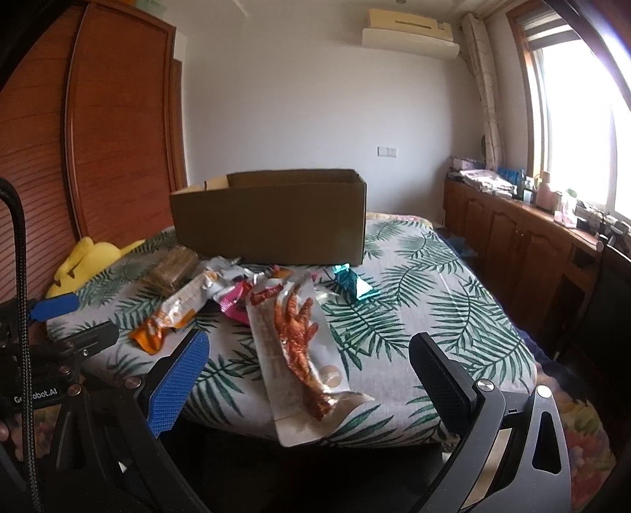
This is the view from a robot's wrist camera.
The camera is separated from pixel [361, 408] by 15 centimeters.
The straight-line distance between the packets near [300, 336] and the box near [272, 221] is 19 centimeters.
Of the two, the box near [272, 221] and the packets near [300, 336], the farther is the box.
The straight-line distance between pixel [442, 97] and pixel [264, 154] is 178 centimeters.
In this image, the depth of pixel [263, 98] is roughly 181 centimeters.
